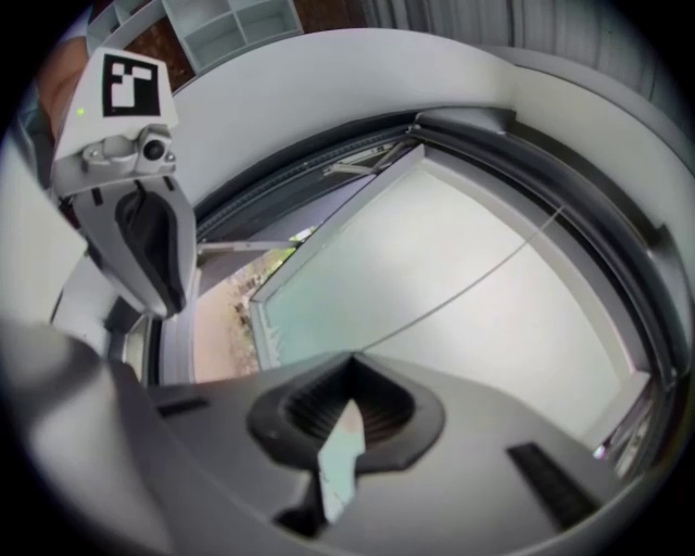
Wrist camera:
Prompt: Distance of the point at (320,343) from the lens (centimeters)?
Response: 39.5 centimeters

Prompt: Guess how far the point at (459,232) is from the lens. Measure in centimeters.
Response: 30.7 centimeters

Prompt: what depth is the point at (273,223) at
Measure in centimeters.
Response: 43.7 centimeters

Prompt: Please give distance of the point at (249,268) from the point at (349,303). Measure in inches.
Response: 89.1 inches

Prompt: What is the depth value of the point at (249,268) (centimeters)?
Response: 212.9 centimeters

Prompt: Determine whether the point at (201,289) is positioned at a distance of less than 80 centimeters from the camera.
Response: yep

